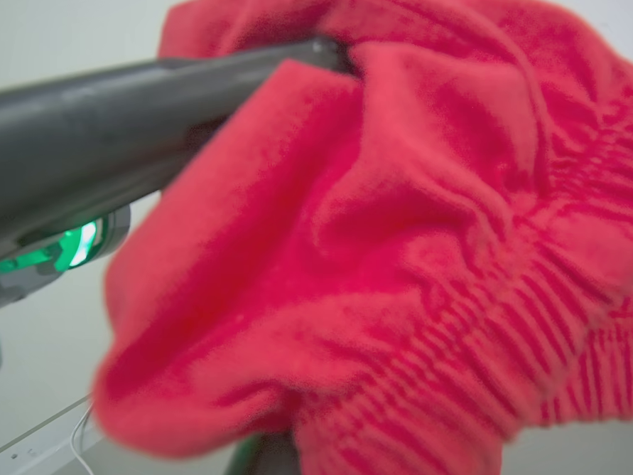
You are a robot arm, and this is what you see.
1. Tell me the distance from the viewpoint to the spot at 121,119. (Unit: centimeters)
Somewhere near 5.6 cm.
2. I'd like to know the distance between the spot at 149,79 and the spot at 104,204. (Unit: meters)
Looks like 0.023 m.
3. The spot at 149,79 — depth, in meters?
0.057 m.
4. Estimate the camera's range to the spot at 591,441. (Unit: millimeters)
Estimated at 501 mm.
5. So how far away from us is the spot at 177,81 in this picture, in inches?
Somewhere near 2.3 in.
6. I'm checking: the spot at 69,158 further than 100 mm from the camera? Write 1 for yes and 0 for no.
0
